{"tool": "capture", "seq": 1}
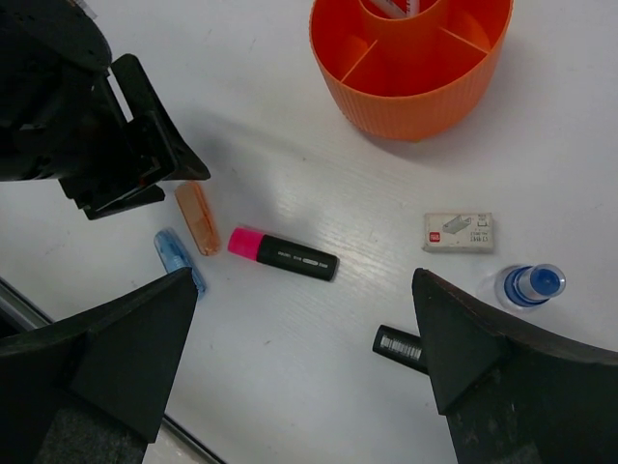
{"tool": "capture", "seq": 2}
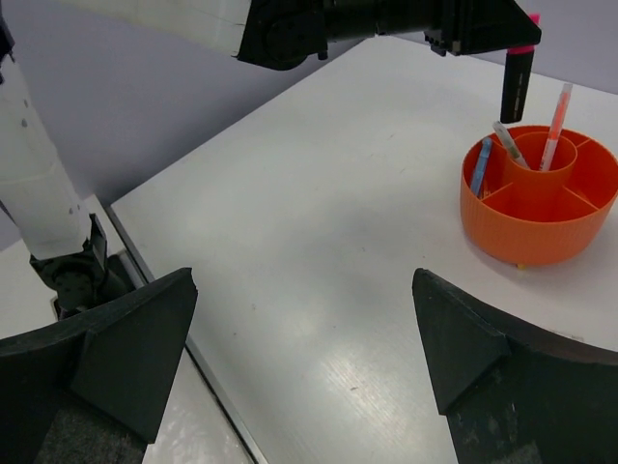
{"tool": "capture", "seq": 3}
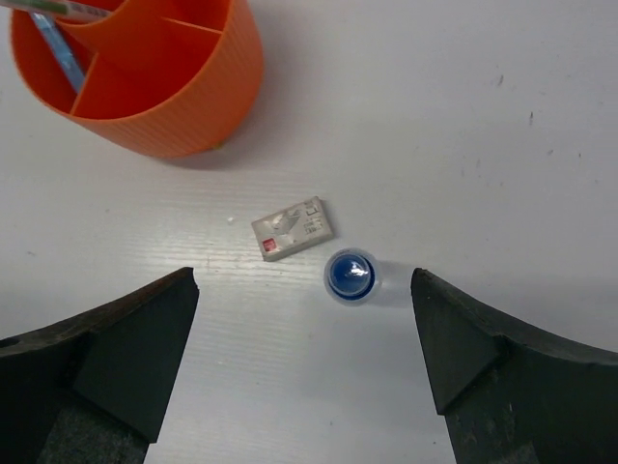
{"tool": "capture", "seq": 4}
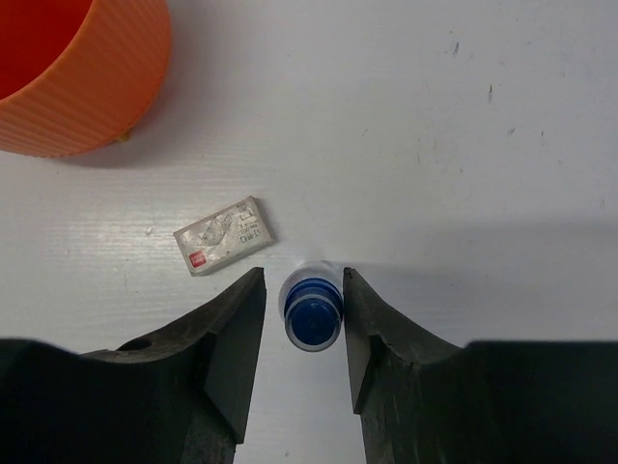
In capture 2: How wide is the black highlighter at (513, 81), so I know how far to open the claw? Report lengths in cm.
2.6 centimeters.

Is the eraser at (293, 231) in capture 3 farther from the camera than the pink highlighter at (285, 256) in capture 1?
No.

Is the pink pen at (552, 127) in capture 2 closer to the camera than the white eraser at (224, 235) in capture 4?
No.

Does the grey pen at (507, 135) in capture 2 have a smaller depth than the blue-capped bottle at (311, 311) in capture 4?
No.

